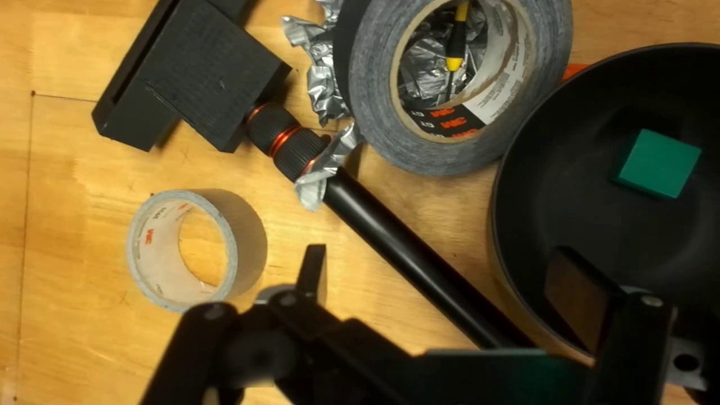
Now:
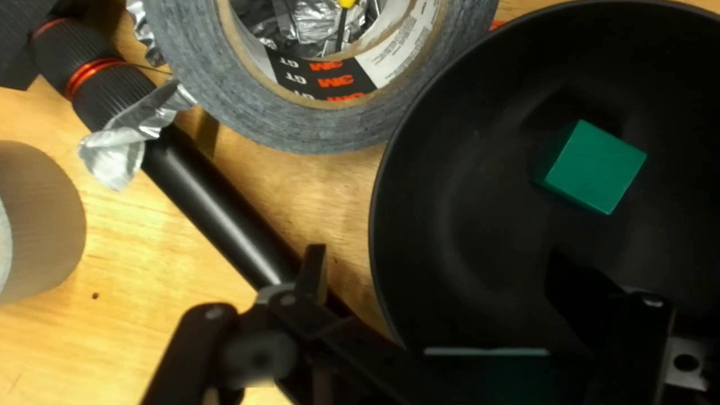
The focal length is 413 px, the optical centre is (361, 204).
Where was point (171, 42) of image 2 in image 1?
[362, 114]
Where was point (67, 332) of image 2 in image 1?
hidden
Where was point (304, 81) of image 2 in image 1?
[432, 125]
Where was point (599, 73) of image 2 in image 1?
[654, 93]
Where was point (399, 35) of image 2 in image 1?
[496, 86]
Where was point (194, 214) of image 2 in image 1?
[358, 224]
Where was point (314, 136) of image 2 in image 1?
[443, 162]
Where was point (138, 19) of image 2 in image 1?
[316, 97]
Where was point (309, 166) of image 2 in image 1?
[428, 185]
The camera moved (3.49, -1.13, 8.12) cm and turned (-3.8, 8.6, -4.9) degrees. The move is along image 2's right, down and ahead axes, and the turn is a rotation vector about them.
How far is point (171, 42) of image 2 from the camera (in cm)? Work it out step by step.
In image 1: (362, 114)
Lens distortion: small
Corrected for the turn = (362, 114) rotated by (3.8, -8.6, 4.9) degrees = (308, 82)
Disparity in x = 308 - 171 = 137 px
Pixels from centre = 308 - 361 = -53 px
Depth = (focal length * move right - pixels from centre * move ahead) / disparity = (413 * 3.49 - (-53) * 8.12) / 137 = (1441.37 - (-430.36)) / 137 = 1871.73 / 137 = 13.7 cm
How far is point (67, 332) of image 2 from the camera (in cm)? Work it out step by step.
In image 1: hidden, so can't triangulate
Depth ≈ 26.0 cm
